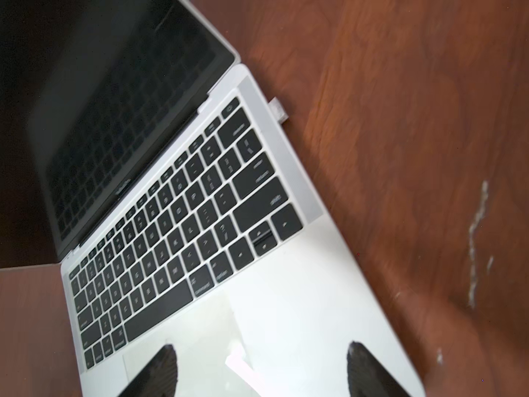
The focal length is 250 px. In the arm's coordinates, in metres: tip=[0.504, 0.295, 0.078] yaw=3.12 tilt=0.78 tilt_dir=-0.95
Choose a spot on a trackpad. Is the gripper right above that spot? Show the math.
Trackpad: pixel (209, 368)
Where the gripper would land: (314, 326)
Error right in the image ≈ -0.079 m
Error up in the image ≈ -0.038 m
Image right, in the arm's axes = (cos(yaw), sin(yaw)) = (cos(3.12), sin(3.12)) = (-1.000, 0.022)
Image up, in the arm's axes = (-sin(yaw), cos(yaw)) = (-0.022, -1.000)
Move = error right × image right + error up × image up = -0.079 × (-1.000, 0.022) + (-0.038) × (-0.022, -1.000) = (0.080, 0.036) m
New position = tip + move = (0.504, 0.295) + (0.080, 0.036) = (0.584, 0.331) m
Length of the move = √(0.080² + 0.036²) = 0.088 m
Lined up (within 0.02 m)? 0.088 ≥ 0.02, so no
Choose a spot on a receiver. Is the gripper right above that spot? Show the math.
Receiver: pixel (279, 109)
Where the gripper would land: (314, 326)
Error right in the image ≈ -0.021 m
Error up in the image ≈ 0.126 m
Image right, in the arm's axes = (cos(yaw), sin(yaw)) = (cos(3.12), sin(3.12)) = (-1.000, 0.022)
Image up, in the arm's axes = (-sin(yaw), cos(yaw)) = (-0.022, -1.000)
Move = error right × image right + error up × image up = -0.021 × (-1.000, 0.022) + 0.126 × (-0.022, -1.000) = (0.018, -0.126) m
New position = tip + move = (0.504, 0.295) + (0.018, -0.126) = (0.522, 0.169) m
Length of the move = √(0.018² + (-0.126)²) = 0.127 m
Lined up (within 0.02 m)? 0.127 ≥ 0.02, so no
